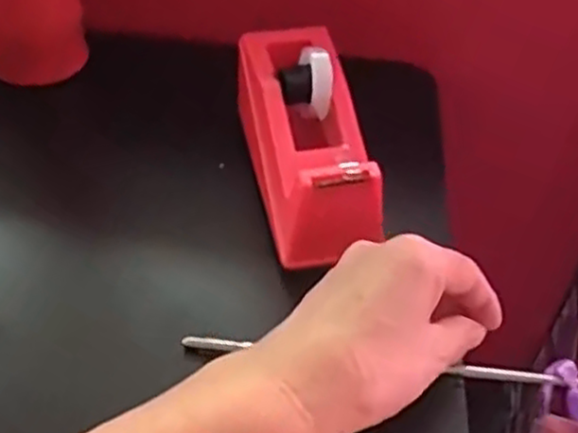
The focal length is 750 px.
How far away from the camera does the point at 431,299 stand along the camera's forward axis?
316 millimetres

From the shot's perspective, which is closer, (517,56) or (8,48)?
(8,48)

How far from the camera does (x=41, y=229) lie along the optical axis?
597mm

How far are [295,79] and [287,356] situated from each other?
20.4 centimetres

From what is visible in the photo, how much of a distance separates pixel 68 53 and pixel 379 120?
23.7cm

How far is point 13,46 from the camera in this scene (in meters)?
0.529

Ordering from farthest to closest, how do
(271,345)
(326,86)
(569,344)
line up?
(569,344) → (326,86) → (271,345)

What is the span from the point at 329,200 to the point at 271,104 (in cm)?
7.8

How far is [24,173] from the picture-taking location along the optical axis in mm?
580

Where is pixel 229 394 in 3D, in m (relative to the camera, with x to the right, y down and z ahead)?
(-0.022, 0.064, 0.270)

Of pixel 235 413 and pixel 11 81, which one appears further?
pixel 11 81

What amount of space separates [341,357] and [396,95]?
1.019ft

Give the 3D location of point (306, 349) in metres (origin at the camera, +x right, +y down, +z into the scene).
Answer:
(0.007, 0.052, 0.289)

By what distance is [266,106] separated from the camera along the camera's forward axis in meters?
0.443

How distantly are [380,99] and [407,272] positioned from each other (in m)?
0.268

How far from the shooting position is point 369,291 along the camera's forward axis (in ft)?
0.995

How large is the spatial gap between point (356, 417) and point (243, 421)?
4.7cm

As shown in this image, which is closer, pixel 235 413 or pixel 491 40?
pixel 235 413

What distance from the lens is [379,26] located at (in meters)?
0.656

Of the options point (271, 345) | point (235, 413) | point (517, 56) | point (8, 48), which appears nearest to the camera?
point (235, 413)

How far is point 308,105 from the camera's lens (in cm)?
44.3

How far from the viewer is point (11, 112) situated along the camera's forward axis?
57.8 centimetres

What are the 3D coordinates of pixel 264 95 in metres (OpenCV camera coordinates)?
(-0.015, -0.072, 0.442)
